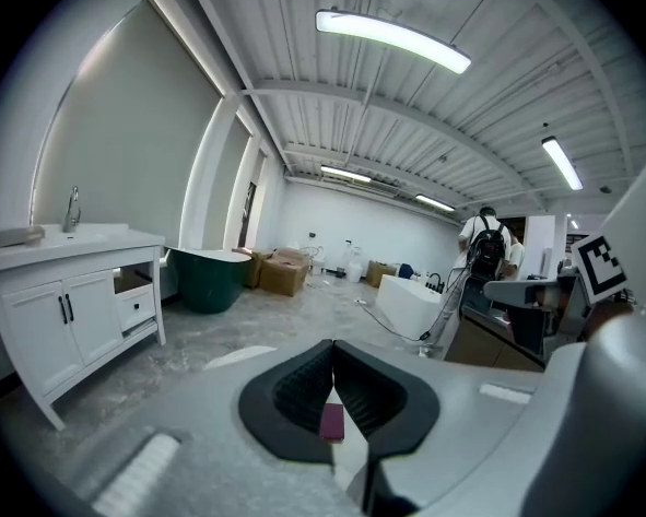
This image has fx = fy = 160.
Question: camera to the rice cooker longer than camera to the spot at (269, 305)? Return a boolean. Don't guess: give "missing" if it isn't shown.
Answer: missing

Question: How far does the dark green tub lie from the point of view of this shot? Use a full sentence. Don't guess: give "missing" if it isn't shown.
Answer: The dark green tub has a depth from the camera of 1.25 metres.

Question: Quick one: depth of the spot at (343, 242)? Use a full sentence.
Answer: The image puts the spot at (343, 242) at a depth of 4.71 metres.

